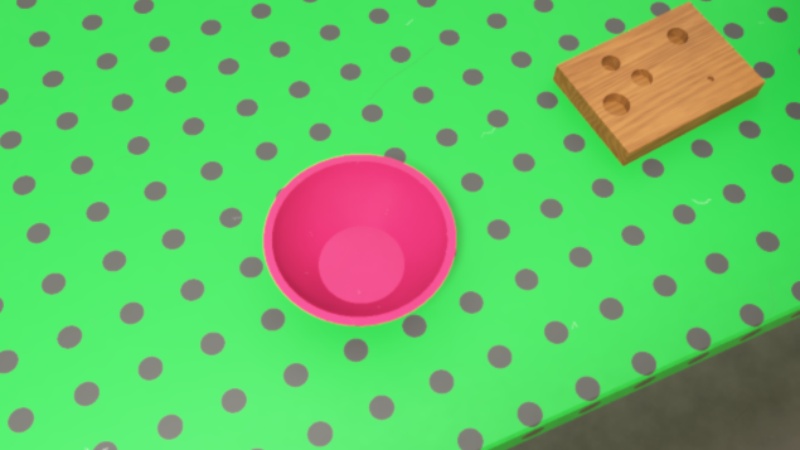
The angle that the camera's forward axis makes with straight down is 28°.
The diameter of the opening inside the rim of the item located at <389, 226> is 100 mm.
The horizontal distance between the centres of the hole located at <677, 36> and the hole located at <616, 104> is 75 mm.
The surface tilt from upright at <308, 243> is 38°.
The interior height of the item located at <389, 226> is 37 mm.
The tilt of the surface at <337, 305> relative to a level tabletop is 54°.
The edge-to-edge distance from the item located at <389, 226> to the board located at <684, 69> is 130 mm.
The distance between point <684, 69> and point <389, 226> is 227 mm.
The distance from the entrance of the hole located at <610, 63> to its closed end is 10 mm.
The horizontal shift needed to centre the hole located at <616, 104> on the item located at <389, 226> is 198 mm.
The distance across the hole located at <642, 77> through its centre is 14 mm.
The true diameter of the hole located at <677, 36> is 15 mm.
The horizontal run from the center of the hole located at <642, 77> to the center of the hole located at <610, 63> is 23 mm.
